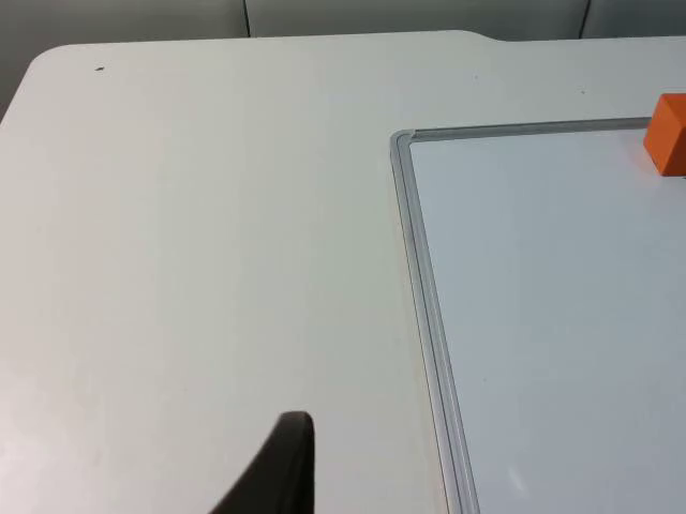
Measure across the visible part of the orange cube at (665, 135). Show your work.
Real span ≈ 6.6 cm
Opposite edges: (665, 94), (665, 175)
Apparent span = 175 - 94 = 81 px
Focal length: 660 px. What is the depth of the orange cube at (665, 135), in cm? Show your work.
Depth = focal length * real span / apparent span = 660 * 6.6 / 81 = 53.8 cm
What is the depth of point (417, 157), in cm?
58.7
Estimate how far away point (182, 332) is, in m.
0.459
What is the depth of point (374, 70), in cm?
68.9
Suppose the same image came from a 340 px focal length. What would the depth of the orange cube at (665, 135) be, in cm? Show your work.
Depth = focal length * real span / apparent span = 340 * 6.6 / 81 = 27.7 cm
